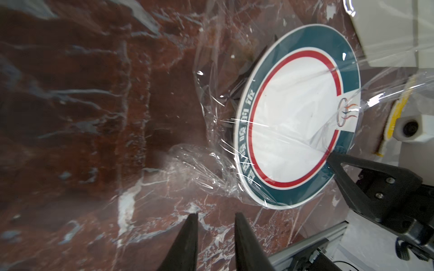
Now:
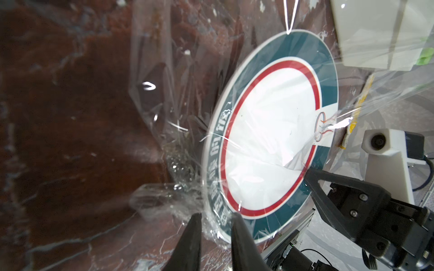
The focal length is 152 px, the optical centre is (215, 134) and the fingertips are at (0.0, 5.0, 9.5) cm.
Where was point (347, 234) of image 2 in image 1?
[372, 215]
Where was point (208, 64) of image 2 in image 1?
[244, 63]
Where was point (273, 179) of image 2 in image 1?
[295, 156]
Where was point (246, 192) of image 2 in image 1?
[271, 164]
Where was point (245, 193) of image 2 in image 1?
[270, 165]
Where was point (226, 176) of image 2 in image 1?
[253, 148]
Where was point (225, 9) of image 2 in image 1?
[257, 27]
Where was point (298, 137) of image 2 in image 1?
[319, 120]
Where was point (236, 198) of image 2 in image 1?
[262, 168]
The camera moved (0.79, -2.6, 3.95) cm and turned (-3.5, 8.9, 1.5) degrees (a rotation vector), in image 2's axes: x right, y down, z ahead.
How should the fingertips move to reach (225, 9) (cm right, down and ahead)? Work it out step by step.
Match in image 1: (257, 27)
Lens distortion: small
Without the rotation = (257, 27) rotated by (3.5, -8.9, -1.5) degrees = (231, 15)
Shift in x = 231 - 225 = 6 px, too small to triangulate
Estimated depth ~ 8.4 cm
Right of the camera ~ 0.5 cm
Down from the camera ~ -6.5 cm
From the fingertips = (right, down, depth) - fingertips = (0.5, -6.5, 8.4) - (0.0, 5.0, 9.5) = (0.5, -11.5, -1.1) cm
Between the fingers? no
